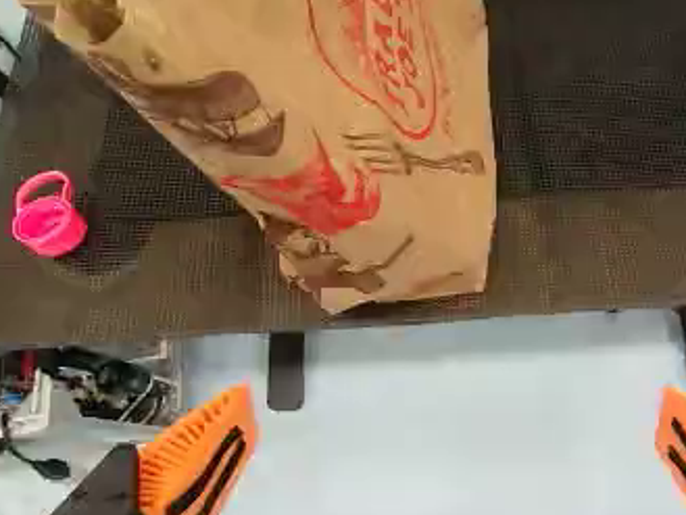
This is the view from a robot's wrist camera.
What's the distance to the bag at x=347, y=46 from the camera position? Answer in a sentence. The distance between the lens and the bag at x=347, y=46 is 31.1 cm.
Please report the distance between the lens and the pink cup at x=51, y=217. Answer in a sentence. The distance from the camera to the pink cup at x=51, y=217 is 52.2 cm.
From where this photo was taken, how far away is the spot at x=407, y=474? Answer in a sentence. The distance from the camera to the spot at x=407, y=474 is 97.6 cm.
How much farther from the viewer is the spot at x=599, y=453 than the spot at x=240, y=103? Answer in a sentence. Subtracting the depth of the spot at x=240, y=103 from that of the spot at x=599, y=453 gives 72.8 cm.
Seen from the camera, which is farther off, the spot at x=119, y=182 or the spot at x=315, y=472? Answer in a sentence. Of the spot at x=119, y=182 and the spot at x=315, y=472, the more remote from the camera is the spot at x=315, y=472.
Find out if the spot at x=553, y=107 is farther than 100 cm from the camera nope
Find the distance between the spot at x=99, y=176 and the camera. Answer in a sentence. Measured from the camera, the spot at x=99, y=176 is 55.5 cm away.
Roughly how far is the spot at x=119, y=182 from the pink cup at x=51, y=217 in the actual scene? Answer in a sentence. The spot at x=119, y=182 and the pink cup at x=51, y=217 are 6.6 cm apart.
